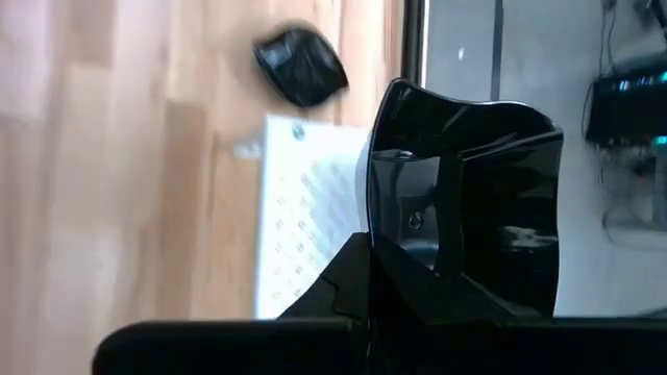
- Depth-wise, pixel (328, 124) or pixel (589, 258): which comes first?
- pixel (328, 124)
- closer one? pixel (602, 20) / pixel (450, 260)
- pixel (450, 260)
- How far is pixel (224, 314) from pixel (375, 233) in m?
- approx. 0.296 meters
